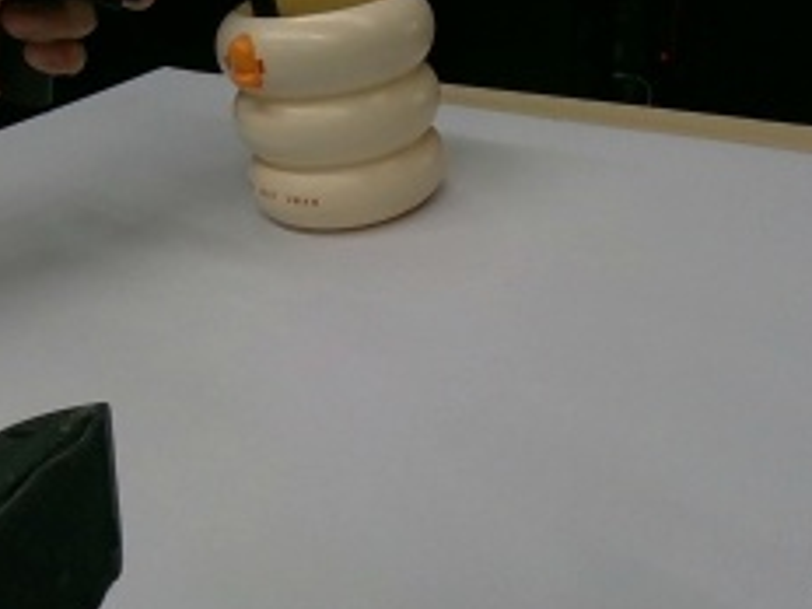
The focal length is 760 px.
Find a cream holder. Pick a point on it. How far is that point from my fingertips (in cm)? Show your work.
Where the fingertips would meet: pixel (454, 418), depth ≈ 11.2 cm
Cream holder: pixel (327, 68), depth ≈ 32.6 cm
Forward = object depth − fingertip depth = 32.6 − 11.2 = 21.4 cm
Right of the fingertips ≈ -3.8 cm
Down from the fingertips ≈ -13.8 cm
Total distance = √(forward² + right² + down²) = √(21.4² + (-3.8)² + (-13.8)²) = 25.7 cm
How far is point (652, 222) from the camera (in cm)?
34.4
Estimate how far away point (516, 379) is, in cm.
26.7
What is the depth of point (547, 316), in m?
0.296
